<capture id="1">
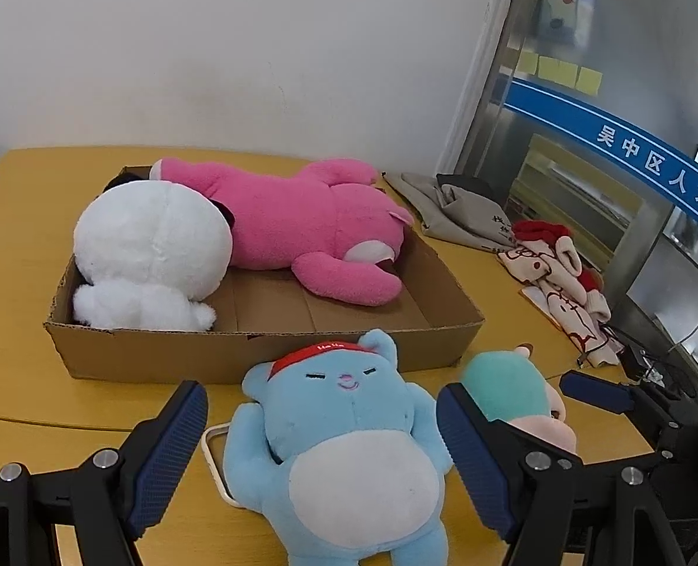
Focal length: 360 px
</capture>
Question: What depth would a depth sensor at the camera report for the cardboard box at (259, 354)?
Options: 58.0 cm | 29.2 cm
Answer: 29.2 cm

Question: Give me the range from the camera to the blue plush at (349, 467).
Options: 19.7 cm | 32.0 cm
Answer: 19.7 cm

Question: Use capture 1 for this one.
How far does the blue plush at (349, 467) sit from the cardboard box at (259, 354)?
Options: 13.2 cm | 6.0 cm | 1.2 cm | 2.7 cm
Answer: 13.2 cm

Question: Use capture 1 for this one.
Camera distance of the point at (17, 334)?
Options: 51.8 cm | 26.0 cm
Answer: 26.0 cm

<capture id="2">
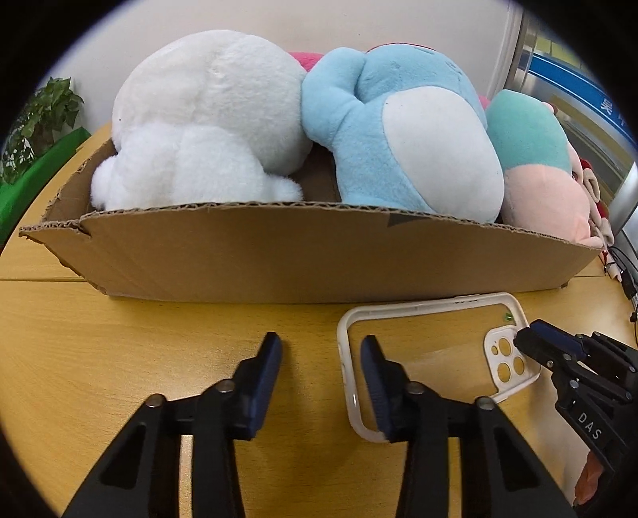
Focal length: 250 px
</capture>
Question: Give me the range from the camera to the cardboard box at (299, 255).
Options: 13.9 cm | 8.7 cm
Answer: 8.7 cm

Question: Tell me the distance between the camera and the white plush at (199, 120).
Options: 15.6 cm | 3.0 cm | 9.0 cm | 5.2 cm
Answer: 9.0 cm

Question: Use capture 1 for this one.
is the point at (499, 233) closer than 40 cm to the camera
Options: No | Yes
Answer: No

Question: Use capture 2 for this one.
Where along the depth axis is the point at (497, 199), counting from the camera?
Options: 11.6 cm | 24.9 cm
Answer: 11.6 cm

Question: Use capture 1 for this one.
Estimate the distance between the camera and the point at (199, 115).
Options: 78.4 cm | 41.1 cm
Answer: 78.4 cm

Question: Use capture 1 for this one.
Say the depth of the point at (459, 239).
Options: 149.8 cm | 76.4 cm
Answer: 76.4 cm

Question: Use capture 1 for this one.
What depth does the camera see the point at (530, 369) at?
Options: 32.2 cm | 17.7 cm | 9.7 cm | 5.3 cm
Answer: 32.2 cm

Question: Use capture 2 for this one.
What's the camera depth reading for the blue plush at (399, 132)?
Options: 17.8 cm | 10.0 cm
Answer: 10.0 cm

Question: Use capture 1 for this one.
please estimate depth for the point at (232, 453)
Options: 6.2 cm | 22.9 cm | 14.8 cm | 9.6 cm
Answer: 22.9 cm

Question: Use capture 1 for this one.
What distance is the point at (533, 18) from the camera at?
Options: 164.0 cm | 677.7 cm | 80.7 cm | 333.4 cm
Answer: 80.7 cm

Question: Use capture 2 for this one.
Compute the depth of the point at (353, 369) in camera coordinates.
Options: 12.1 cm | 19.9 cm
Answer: 12.1 cm

